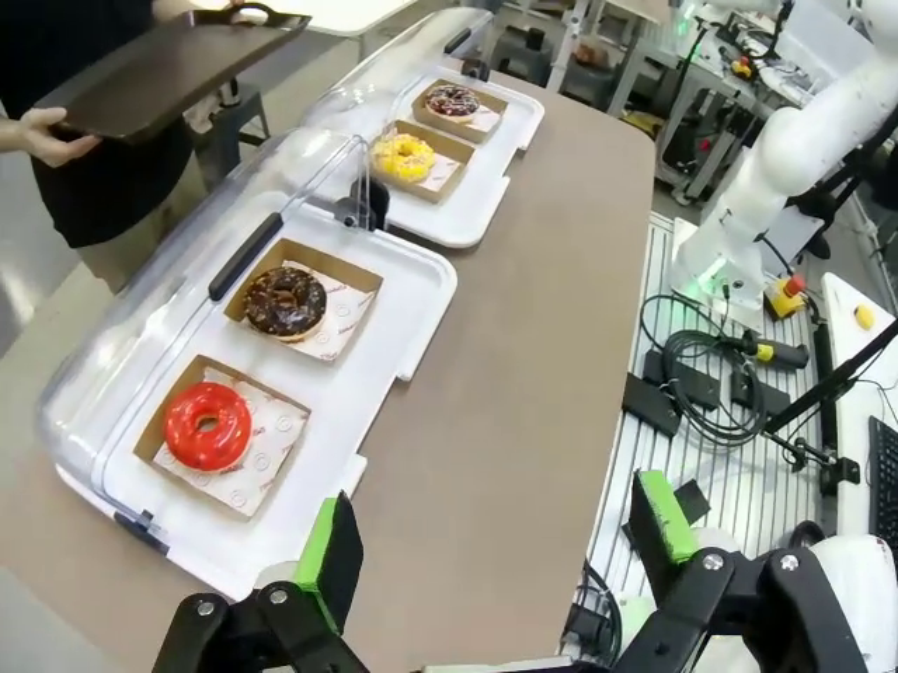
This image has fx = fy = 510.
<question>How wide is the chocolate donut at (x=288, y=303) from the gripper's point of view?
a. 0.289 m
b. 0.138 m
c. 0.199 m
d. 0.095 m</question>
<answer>d</answer>
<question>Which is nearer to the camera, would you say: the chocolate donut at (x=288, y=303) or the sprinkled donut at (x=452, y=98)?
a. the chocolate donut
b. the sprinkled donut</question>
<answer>a</answer>
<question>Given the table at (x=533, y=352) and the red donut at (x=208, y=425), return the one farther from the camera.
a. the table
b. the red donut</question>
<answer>a</answer>
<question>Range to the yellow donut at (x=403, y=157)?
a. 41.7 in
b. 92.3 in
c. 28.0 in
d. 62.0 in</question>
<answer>c</answer>
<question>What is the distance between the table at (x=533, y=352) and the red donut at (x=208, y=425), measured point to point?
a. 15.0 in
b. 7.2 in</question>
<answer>a</answer>
